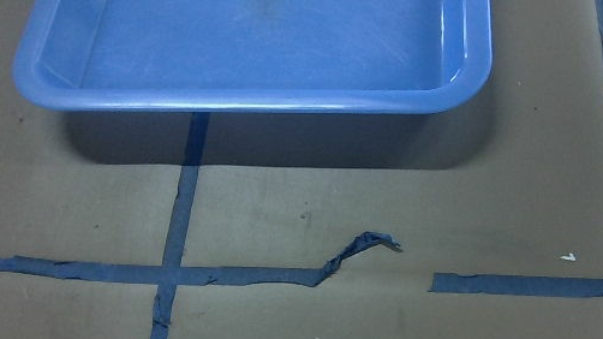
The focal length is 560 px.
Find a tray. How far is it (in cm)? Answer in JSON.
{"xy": [133, 30], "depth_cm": 35.2}
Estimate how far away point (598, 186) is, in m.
0.29
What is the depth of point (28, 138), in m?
0.33
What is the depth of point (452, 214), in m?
0.29
